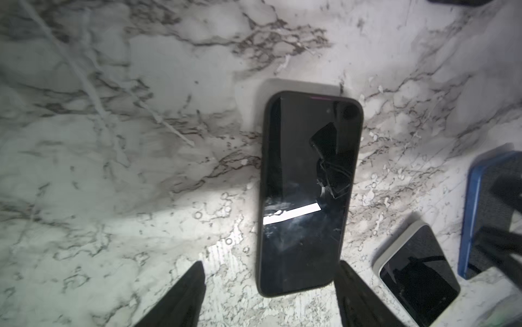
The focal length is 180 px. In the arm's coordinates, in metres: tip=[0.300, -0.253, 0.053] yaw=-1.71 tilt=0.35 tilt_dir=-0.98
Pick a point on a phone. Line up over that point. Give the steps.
Phone: pixel (312, 124)
Where the gripper would land: (248, 222)
Gap right in the image ~ 0.045 m
Gap up in the image ~ 0.069 m
Image right, in the arm's axes = (cos(yaw), sin(yaw)) = (cos(-1.71), sin(-1.71)) = (-0.139, -0.990)
Image up, in the arm's axes = (-sin(yaw), cos(yaw)) = (0.990, -0.139)
Move = gap right * image right + gap up * image up = 0.045 * (-0.139, -0.990) + 0.069 * (0.990, -0.139) = (0.062, -0.054) m
New position = tip + move = (0.300, -0.253) + (0.062, -0.054) = (0.362, -0.307) m
Distance to move = sqrt(0.062**2 + (-0.054)**2) = 0.082 m
Lined up before moving (within 0.02 m)? 0.082 >= 0.02, so no
